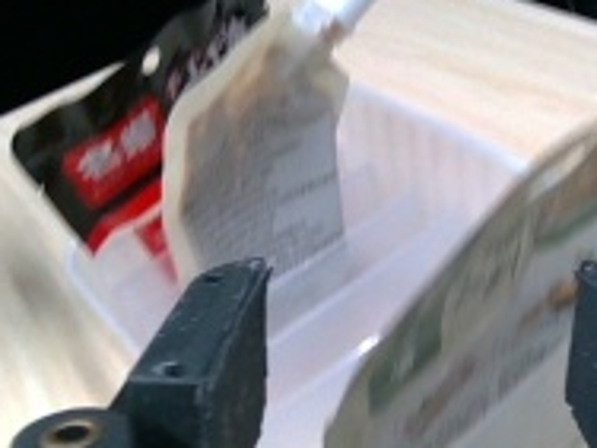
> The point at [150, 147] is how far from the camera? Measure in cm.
27.9 cm
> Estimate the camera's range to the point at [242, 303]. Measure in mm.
89 mm
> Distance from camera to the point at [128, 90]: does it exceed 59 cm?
no
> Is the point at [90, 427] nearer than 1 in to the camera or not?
no
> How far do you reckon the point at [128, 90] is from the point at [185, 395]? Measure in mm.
202 mm
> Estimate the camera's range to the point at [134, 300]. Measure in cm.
29.8 cm
